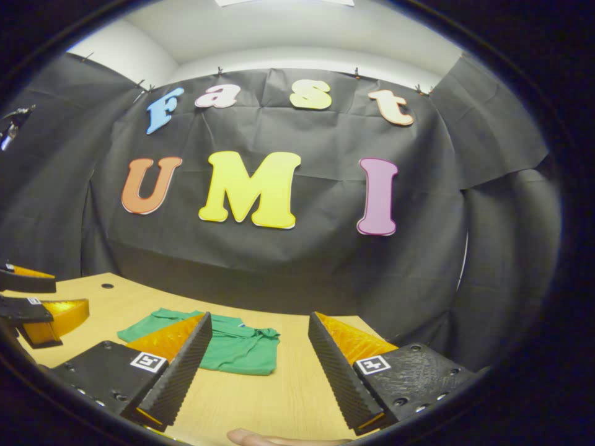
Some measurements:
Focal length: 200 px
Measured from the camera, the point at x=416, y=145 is 19.8 inches away.
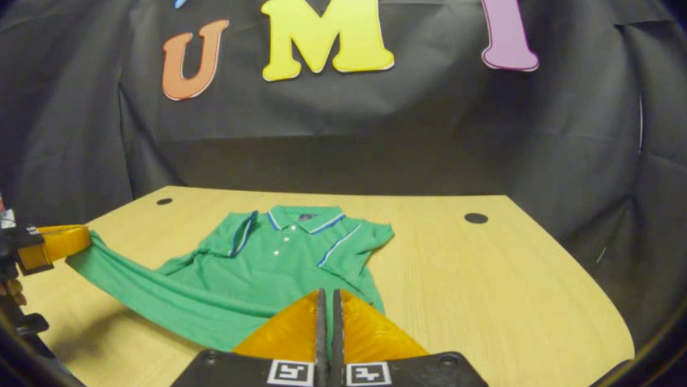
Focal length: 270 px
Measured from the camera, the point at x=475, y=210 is 18.3 inches away.
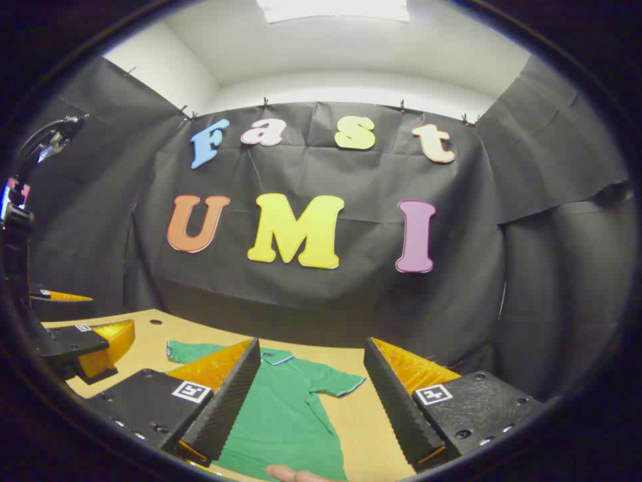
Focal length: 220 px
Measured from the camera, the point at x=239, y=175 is 34.9 inches away.
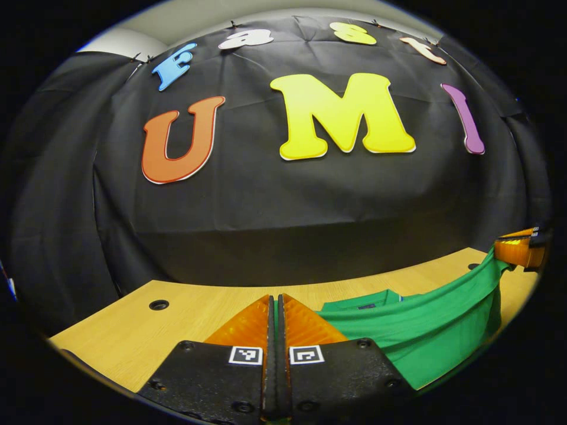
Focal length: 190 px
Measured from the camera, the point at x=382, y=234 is 15.1 inches away.
